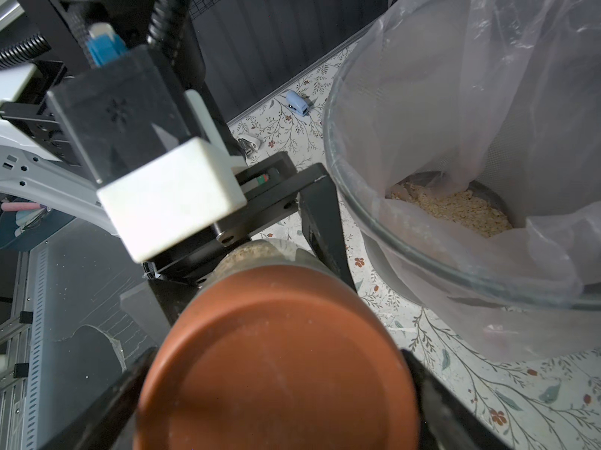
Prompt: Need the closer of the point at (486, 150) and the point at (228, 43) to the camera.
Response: the point at (486, 150)

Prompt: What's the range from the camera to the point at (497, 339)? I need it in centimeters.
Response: 20.6 cm

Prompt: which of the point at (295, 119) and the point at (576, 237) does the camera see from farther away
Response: the point at (295, 119)

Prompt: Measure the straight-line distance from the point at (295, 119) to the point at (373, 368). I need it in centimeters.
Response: 60.4 cm

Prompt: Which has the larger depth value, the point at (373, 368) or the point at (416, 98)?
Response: the point at (416, 98)

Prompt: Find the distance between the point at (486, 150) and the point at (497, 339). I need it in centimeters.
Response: 22.7 cm

